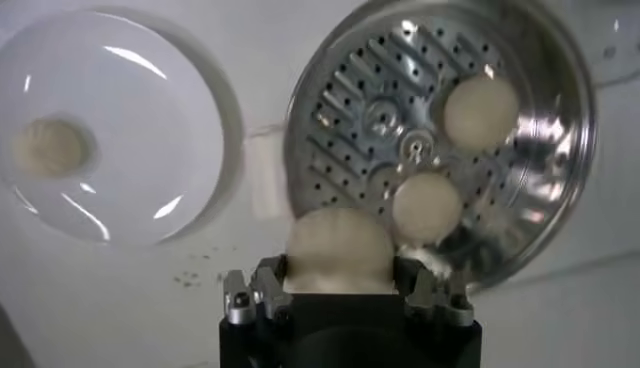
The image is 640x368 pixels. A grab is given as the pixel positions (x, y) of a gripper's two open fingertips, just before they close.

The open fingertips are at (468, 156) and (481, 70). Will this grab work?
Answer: Yes

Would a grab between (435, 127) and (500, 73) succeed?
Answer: Yes

